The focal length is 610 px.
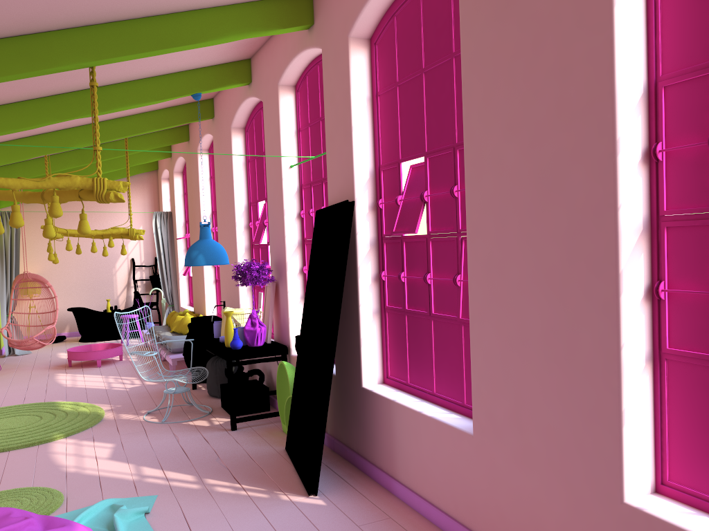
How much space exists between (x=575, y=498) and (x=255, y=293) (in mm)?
6108

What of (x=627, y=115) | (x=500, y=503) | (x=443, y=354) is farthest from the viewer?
(x=443, y=354)

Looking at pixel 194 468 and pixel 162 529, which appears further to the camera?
pixel 194 468

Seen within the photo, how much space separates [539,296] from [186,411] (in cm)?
524

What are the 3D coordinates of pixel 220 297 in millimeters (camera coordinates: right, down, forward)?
(-2278, 427, 10441)

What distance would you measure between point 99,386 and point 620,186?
7998mm

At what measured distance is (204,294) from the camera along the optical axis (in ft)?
34.6

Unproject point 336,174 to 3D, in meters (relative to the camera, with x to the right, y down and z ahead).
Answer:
(-0.16, -0.84, 5.24)

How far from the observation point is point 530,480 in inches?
126

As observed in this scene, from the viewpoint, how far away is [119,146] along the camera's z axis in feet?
34.4

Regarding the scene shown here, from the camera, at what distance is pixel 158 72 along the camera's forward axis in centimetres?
671

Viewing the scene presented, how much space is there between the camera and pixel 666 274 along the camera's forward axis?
8.69 feet

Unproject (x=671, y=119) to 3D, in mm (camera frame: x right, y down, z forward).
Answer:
(1338, -644, 2588)

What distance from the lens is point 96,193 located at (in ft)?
15.8

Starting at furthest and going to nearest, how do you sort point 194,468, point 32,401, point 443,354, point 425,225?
point 425,225, point 32,401, point 194,468, point 443,354

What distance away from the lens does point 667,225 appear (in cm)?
262

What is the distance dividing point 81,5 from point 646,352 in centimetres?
419

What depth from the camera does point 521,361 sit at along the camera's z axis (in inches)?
126

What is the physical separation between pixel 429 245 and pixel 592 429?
187 centimetres

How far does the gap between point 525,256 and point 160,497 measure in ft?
10.9

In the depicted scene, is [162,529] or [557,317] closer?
[557,317]

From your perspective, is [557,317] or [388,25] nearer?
[557,317]

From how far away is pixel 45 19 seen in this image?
4340 mm
